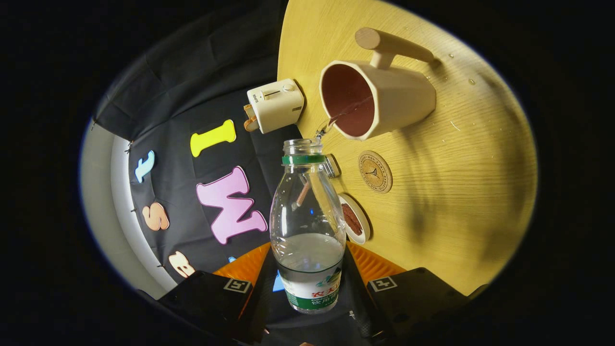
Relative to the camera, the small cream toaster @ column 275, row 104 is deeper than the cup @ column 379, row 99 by 29.7 cm.
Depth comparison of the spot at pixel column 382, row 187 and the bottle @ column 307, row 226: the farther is the spot at pixel column 382, row 187.
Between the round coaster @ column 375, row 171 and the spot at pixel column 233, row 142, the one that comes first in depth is the round coaster @ column 375, row 171.
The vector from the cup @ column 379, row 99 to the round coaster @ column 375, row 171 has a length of 21.1 cm.
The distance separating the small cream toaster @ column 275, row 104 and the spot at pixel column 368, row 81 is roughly 37.2 cm.
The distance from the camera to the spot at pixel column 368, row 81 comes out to 7.7 cm.
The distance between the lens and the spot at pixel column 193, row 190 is 62.0 cm.
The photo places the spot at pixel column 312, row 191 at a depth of 10.4 cm.
